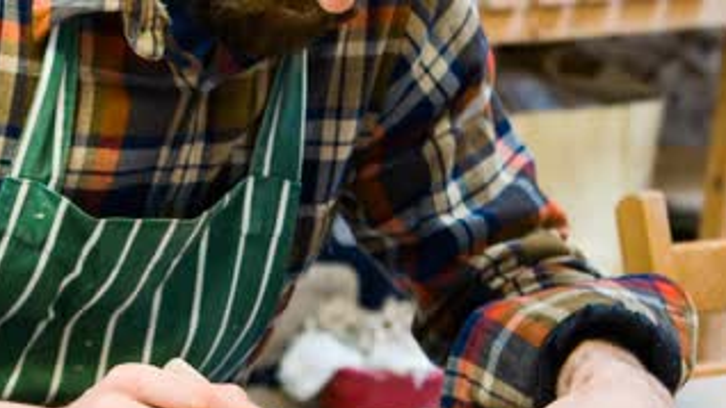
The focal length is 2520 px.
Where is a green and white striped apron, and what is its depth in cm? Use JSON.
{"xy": [110, 270], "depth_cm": 162.2}
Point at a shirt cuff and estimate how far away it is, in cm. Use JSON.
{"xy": [549, 336], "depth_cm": 160.6}
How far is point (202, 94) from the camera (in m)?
1.595
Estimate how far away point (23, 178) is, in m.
1.576
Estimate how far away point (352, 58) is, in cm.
165.3
